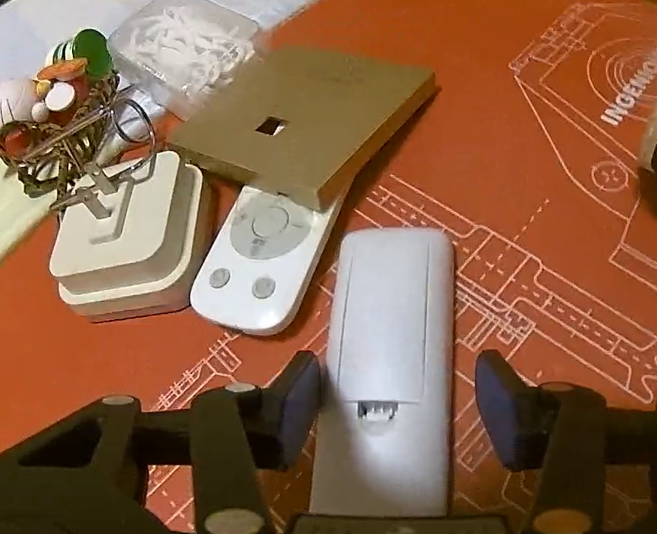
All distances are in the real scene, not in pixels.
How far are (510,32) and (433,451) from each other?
206 mm

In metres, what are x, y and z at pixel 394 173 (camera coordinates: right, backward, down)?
(0.026, -0.220, -0.037)

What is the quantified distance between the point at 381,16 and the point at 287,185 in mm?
140

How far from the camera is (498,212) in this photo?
0.198m

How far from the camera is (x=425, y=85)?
0.743ft

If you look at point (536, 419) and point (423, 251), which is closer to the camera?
point (536, 419)

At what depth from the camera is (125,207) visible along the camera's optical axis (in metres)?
0.207

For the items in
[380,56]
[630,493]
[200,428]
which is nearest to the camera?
[200,428]

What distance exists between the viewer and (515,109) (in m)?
0.223

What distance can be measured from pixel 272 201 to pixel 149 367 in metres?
0.077

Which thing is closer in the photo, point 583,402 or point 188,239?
point 583,402

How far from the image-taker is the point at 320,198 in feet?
0.638

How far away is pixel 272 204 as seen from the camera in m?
0.206

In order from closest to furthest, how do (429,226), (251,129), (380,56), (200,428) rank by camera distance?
(200,428)
(429,226)
(251,129)
(380,56)

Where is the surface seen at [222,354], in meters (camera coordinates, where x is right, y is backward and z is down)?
(-0.038, -0.195, 0.031)

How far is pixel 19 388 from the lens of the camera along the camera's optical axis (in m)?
0.209

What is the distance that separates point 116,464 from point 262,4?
29.9 centimetres

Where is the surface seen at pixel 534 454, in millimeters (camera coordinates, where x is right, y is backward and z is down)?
(39, -100, 37)

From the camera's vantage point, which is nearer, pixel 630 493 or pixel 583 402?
pixel 583 402

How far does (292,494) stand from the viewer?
0.516 ft

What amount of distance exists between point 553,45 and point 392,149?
0.100 metres

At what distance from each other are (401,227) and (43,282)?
16.4 centimetres

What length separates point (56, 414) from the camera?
0.199 metres
